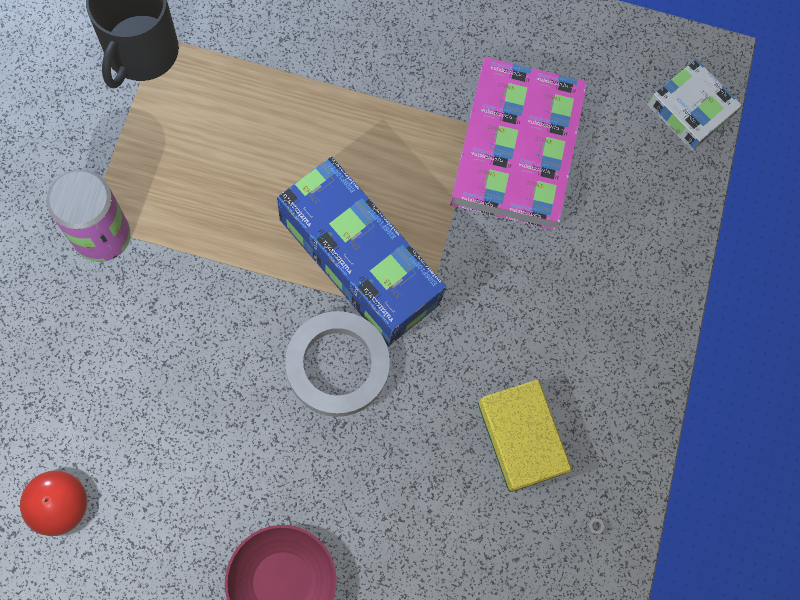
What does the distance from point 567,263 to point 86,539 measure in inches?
24.41

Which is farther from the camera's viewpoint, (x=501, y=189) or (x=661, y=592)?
(x=661, y=592)

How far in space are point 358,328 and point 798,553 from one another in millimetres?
1131

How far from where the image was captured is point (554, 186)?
48.64 inches

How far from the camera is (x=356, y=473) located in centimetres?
116.0

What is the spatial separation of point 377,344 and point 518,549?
0.272m

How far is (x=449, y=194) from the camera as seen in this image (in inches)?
49.33

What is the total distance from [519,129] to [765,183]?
101.8 cm

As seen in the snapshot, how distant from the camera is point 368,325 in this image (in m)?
1.180

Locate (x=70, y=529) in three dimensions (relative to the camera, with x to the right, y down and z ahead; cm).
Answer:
(-34.1, 23.7, 109.1)

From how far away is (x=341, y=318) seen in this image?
3.873 feet

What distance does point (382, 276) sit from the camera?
113.9cm

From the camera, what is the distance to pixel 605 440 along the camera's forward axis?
3.900ft

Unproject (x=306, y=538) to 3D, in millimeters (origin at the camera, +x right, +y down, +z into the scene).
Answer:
(-99, 252, 1114)

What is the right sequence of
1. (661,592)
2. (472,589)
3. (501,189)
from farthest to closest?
(661,592)
(501,189)
(472,589)

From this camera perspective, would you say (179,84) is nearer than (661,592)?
Yes

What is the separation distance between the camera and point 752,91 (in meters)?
2.140

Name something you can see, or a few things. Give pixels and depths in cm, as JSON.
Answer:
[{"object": "book", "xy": [519, 144], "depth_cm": 124.7}, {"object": "can", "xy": [88, 215], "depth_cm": 108.8}]
